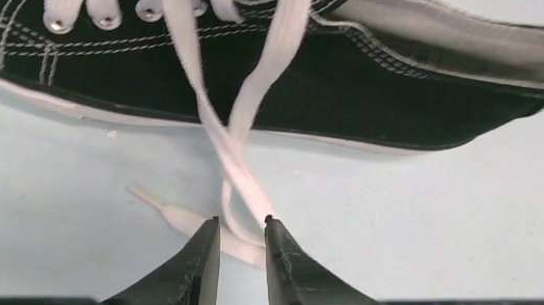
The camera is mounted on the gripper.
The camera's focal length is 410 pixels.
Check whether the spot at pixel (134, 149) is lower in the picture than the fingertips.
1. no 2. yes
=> 1
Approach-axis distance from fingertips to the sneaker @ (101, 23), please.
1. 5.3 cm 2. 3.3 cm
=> 1
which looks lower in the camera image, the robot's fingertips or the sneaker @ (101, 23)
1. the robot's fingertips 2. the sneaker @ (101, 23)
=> 1
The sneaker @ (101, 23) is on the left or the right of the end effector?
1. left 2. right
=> 1
